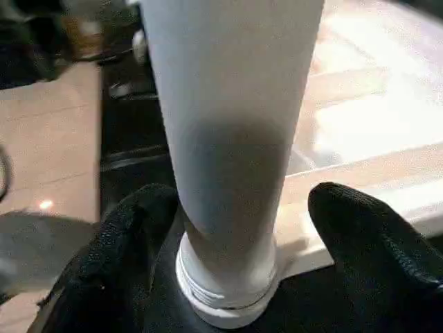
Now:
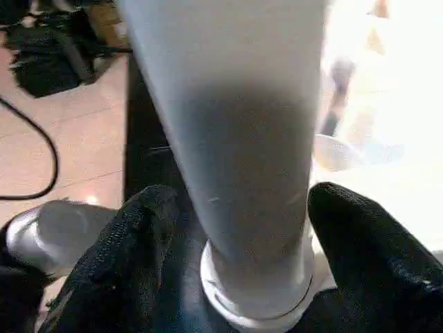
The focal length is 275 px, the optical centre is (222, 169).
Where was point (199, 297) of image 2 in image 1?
[176, 294]
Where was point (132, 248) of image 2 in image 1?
on the gripper
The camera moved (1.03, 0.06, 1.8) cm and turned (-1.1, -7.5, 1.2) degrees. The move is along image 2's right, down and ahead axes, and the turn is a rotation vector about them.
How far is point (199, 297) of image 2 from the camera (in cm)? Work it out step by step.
Match in image 1: (176, 294)
Lens distortion: small
Corrected for the turn = (176, 294) rotated by (1.1, 7.5, -1.2) degrees = (215, 287)
Parallax in x = 215 − 199 = 16 px
Pixels from centre = 215 − 222 = -7 px
Depth = (focal length × move right − pixels from centre × move ahead) ÷ parallax = (275 × 1.03 − (-7) × 1.8) ÷ 16 = (283.25 − (-12.6)) ÷ 16 = 295.85 ÷ 16 = 18.5 cm
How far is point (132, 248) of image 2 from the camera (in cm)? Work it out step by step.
Match in image 1: it moves with the camera, so can't triangulate
Estimated depth ≈ 6.6 cm
